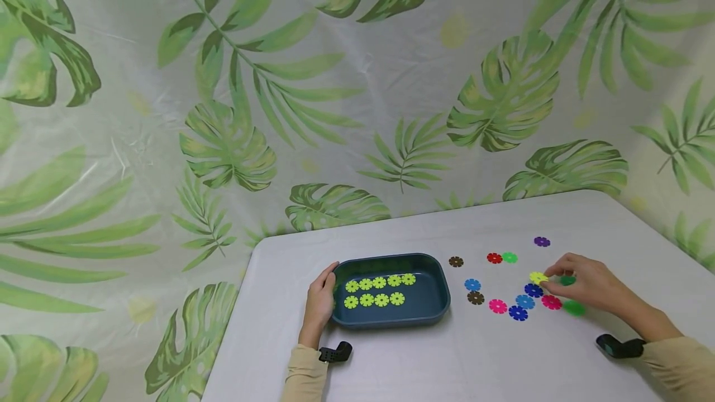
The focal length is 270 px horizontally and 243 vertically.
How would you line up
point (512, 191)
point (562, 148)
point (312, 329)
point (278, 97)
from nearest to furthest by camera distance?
point (312, 329), point (278, 97), point (562, 148), point (512, 191)

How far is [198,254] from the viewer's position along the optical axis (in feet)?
1.831

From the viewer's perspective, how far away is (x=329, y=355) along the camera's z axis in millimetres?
488

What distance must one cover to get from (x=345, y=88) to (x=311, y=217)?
0.422 meters

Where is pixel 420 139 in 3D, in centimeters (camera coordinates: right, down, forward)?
(15.3, -15.7, 60.3)

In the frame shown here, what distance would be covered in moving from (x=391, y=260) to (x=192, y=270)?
434 mm

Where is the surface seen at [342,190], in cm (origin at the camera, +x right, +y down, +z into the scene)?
(-2.7, -3.7, 71.7)

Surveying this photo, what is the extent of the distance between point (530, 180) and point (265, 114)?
691 millimetres

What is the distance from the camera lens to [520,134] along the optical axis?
0.616 m

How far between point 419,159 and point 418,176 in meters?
0.053

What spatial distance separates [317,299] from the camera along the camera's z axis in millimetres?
538

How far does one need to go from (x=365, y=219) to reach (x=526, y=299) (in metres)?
0.444

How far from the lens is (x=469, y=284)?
592 mm

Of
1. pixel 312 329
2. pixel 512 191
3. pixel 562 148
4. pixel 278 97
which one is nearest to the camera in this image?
pixel 312 329

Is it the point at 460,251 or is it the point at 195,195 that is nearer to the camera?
the point at 195,195

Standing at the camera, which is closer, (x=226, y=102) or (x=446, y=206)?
(x=226, y=102)

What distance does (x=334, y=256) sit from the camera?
28.58 inches

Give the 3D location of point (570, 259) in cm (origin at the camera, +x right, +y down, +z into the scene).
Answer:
(41.8, 12.2, 51.7)

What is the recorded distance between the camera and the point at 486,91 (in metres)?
0.546

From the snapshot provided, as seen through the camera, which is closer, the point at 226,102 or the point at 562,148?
the point at 226,102

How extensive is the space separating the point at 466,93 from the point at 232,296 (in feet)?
2.399

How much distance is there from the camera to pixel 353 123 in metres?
0.573

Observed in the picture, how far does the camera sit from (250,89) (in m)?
0.546
